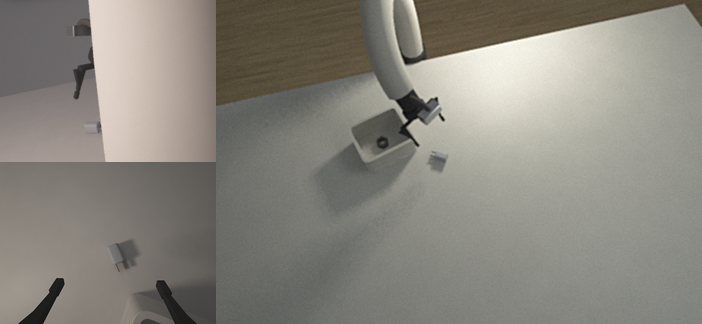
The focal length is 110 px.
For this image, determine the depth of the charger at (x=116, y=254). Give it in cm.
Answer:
19.6 cm.
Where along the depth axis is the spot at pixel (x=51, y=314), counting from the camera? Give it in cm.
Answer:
21.2 cm.
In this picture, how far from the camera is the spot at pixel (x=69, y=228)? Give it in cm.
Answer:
23.7 cm.
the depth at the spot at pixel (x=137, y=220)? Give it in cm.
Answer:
22.8 cm.
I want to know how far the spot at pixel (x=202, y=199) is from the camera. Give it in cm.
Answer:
22.4 cm.
